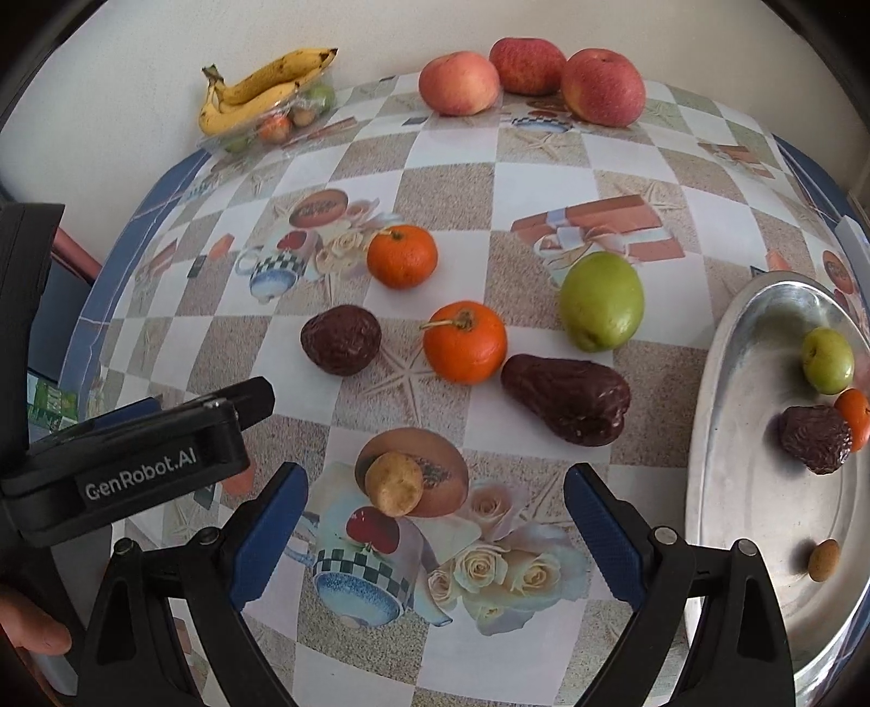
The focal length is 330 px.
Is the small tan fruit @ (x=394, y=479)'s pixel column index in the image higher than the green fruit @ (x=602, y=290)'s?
no
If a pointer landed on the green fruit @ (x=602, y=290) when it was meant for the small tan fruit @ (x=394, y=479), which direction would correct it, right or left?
left
